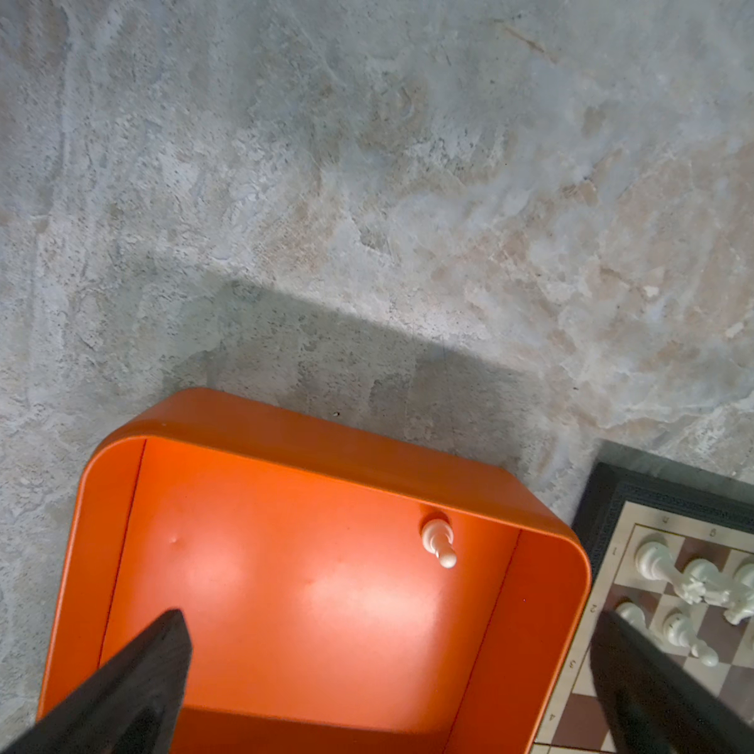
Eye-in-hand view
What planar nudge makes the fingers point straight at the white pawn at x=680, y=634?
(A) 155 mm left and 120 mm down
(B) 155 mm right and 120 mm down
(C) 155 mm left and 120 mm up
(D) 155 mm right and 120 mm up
B
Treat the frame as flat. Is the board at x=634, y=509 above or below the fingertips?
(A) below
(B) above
B
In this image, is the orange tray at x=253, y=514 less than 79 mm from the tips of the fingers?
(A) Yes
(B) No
B
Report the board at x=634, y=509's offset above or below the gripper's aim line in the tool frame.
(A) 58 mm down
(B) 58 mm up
A
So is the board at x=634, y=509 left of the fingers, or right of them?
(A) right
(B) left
A
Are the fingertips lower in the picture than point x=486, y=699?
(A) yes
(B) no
B
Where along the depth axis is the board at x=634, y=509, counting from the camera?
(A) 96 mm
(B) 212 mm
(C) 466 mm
B
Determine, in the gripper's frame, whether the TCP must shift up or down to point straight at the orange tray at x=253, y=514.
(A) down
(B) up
A
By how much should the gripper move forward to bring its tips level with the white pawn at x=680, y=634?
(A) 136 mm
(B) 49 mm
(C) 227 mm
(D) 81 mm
D
